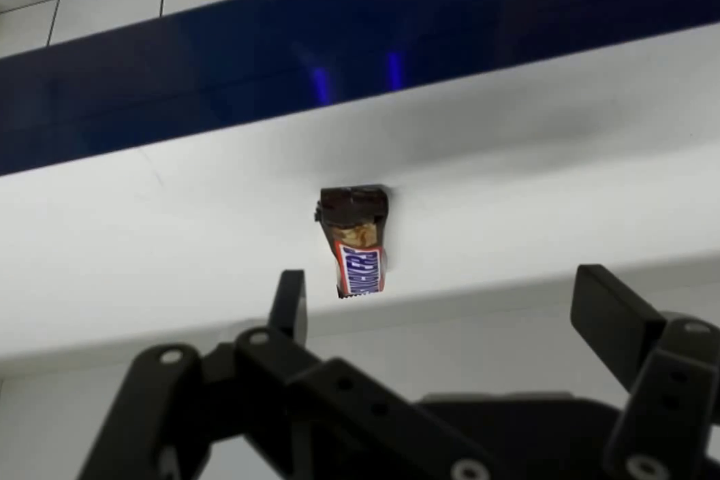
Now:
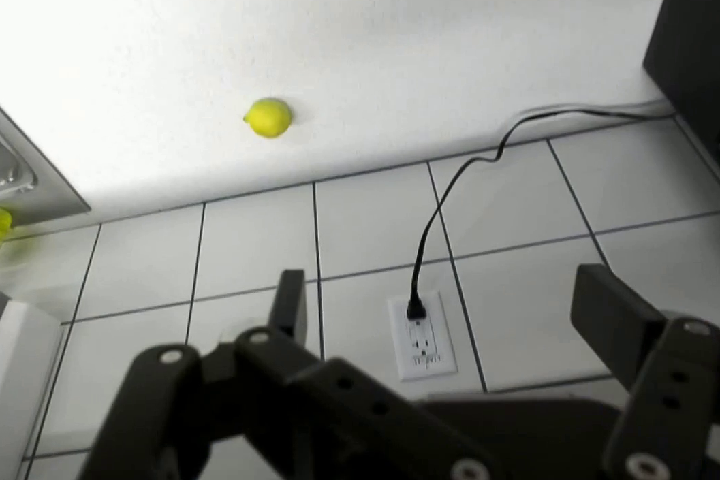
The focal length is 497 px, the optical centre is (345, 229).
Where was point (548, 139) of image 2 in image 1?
out of view
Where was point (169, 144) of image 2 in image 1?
out of view
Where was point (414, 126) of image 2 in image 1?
out of view
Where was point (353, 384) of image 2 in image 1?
on the gripper
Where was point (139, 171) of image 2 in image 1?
out of view
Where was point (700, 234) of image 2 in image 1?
out of view
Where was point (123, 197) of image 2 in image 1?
out of view
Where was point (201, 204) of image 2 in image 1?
out of view
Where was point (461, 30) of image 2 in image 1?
out of view
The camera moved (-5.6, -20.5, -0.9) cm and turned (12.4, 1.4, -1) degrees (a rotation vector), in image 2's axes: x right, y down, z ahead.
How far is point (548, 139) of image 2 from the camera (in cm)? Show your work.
Same point in image 1: out of view, so can't triangulate
Depth ≈ 84.1 cm
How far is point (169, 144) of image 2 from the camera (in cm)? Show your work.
Same point in image 1: out of view, so can't triangulate
Depth ≈ 79.0 cm
